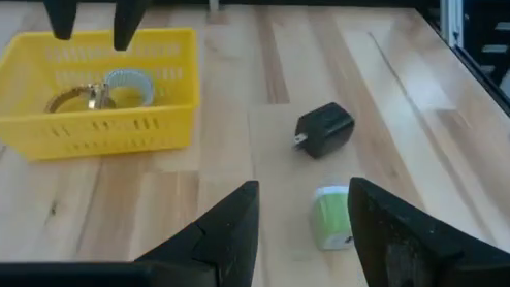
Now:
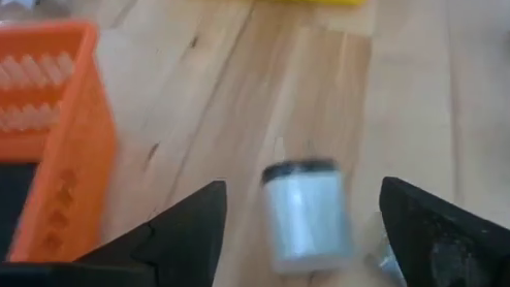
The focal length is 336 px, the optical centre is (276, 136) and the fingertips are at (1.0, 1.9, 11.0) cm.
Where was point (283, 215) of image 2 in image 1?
out of view
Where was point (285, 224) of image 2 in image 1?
out of view
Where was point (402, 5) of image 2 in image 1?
[218, 139]
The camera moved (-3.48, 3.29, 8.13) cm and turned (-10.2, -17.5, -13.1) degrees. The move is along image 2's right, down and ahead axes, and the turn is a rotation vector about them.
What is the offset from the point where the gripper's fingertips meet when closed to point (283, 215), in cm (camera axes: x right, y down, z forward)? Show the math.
In image 1: out of view, so can't triangulate
Depth by eye: about 11.1 cm
Right of the camera = (x - centre x) * depth / focal length = (283 - 276) * 11.1 / 336 = 0.2 cm
Down from the camera = (y - centre y) * depth / focal length = (215 - 136) * 11.1 / 336 = 2.6 cm
Offset = (right, down, depth) - fingertips = (0.2, 2.6, 11.1) - (1.0, 1.9, 11.0) = (-0.8, 0.7, 0.1) cm
If I closed now, would that point be between the fingertips? yes
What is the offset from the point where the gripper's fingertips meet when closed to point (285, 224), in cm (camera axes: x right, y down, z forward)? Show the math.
In image 1: out of view, so can't triangulate
Depth by eye: about 11.0 cm
Right of the camera = (x - centre x) * depth / focal length = (285 - 276) * 11.0 / 336 = 0.3 cm
Down from the camera = (y - centre y) * depth / focal length = (224 - 136) * 11.0 / 336 = 2.9 cm
Offset = (right, down, depth) - fingertips = (0.3, 2.9, 11.0) - (1.0, 1.9, 11.0) = (-0.7, 1.0, 0.0) cm
If I closed now, would that point be between the fingertips? yes
